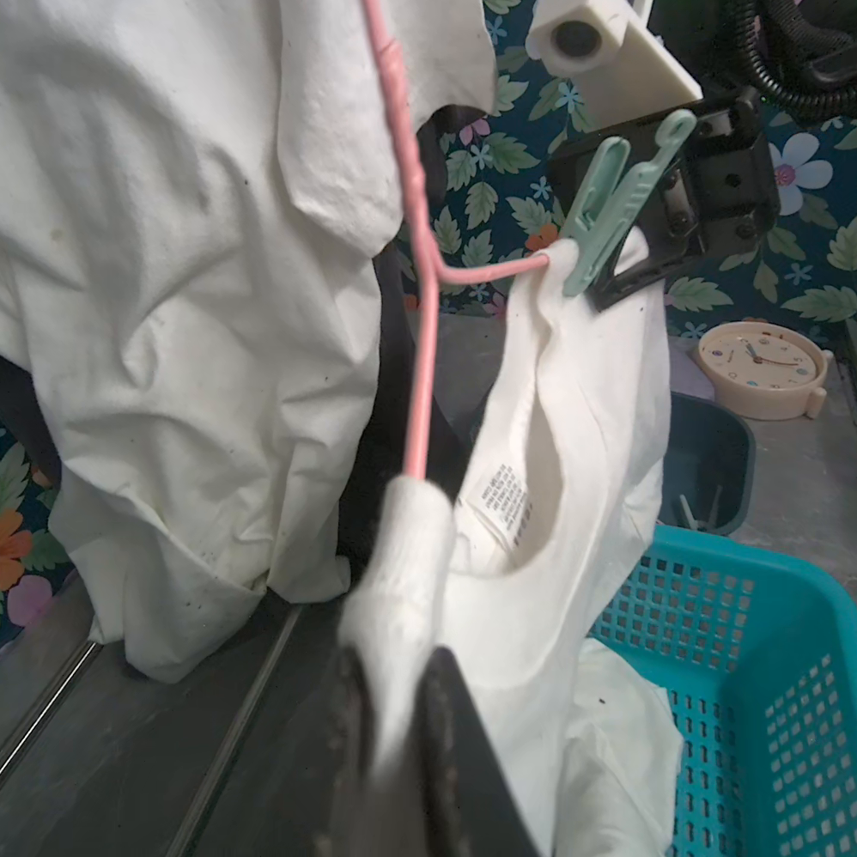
the turquoise basket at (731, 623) offset from gripper (L/R): Right by 9.0 inches.
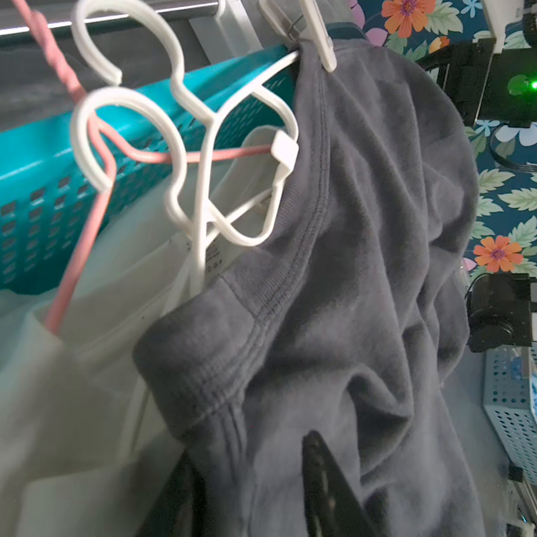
the t-shirt at (339, 306) offset from gripper (L/R): Right by 1.3 inches.
